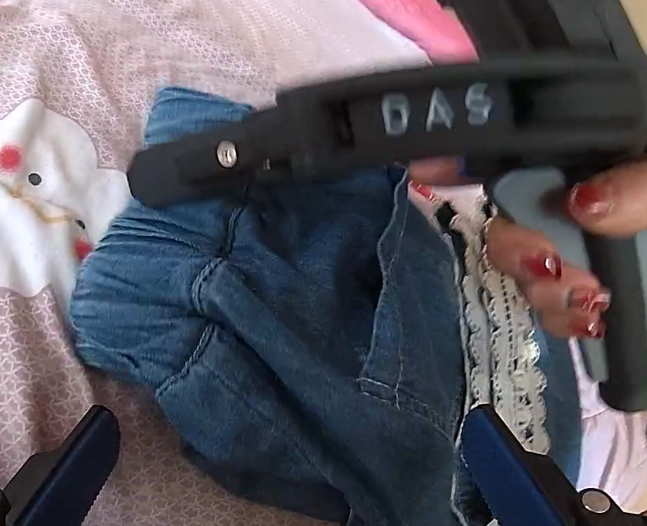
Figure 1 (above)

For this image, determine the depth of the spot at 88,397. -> 0.102 m.
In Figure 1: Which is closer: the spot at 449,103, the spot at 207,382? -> The spot at 449,103.
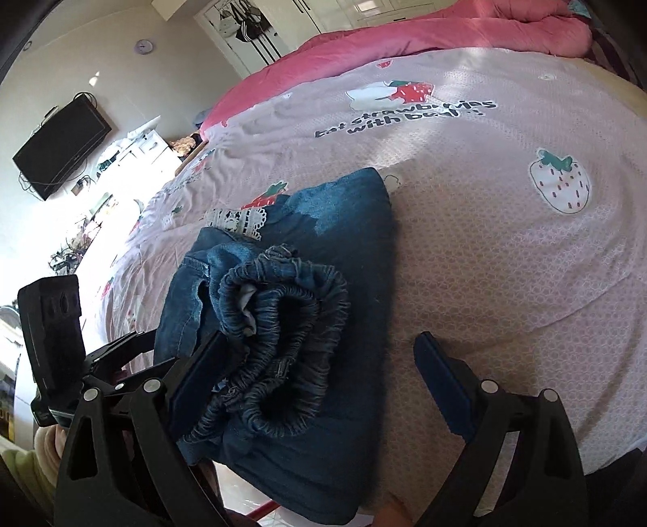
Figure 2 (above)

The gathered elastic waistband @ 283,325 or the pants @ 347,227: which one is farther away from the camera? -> The pants.
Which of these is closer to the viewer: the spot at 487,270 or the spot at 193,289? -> The spot at 487,270.
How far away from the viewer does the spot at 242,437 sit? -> 0.108 m.
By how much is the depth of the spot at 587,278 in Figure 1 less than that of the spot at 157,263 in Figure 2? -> 0.238 m.
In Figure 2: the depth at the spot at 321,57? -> 0.528 m.
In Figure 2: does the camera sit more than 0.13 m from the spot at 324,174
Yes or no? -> Yes.
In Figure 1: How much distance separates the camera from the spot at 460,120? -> 0.072 m.
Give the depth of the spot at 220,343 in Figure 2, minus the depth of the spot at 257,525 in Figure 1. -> -0.023 m.
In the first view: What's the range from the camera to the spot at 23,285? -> 0.100 m.
